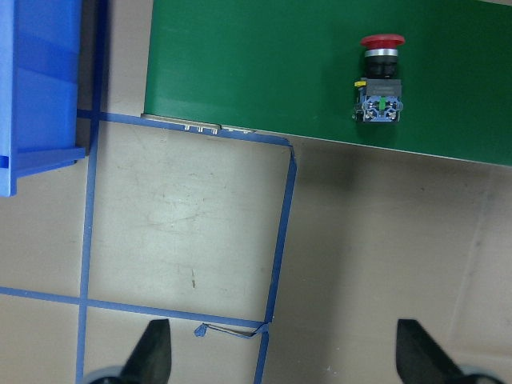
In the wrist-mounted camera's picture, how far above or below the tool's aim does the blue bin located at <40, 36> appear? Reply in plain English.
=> I'd say 0.181 m up.
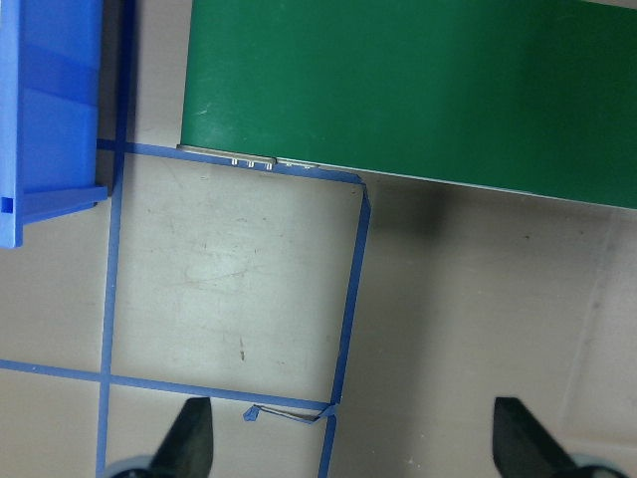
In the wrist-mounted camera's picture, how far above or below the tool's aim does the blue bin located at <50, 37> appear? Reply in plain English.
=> I'd say 0.186 m up.
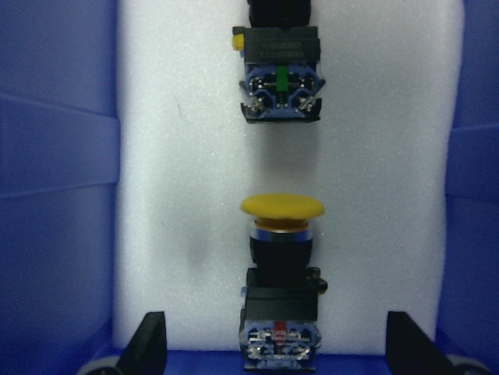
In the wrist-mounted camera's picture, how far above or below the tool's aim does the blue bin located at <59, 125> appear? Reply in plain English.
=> I'd say 0.084 m up.
